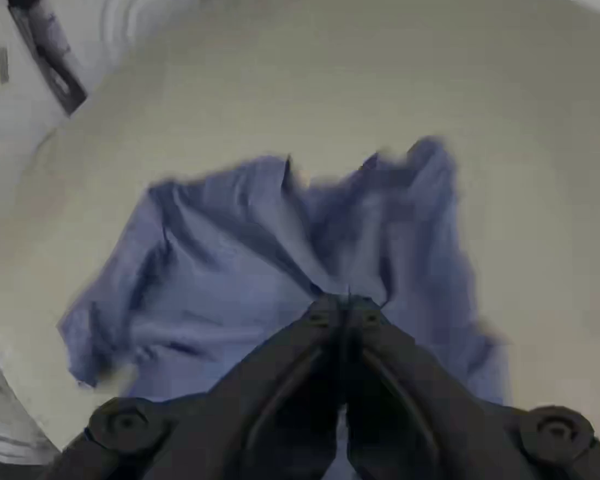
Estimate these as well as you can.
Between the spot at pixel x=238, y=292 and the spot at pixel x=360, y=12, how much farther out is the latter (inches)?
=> 10.0
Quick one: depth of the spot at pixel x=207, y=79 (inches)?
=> 17.6
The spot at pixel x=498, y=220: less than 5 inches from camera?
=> No
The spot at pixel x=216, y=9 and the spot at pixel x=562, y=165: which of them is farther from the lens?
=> spot at pixel x=216, y=9
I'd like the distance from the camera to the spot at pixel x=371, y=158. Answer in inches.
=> 11.9
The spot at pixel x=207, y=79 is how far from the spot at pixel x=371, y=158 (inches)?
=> 12.7
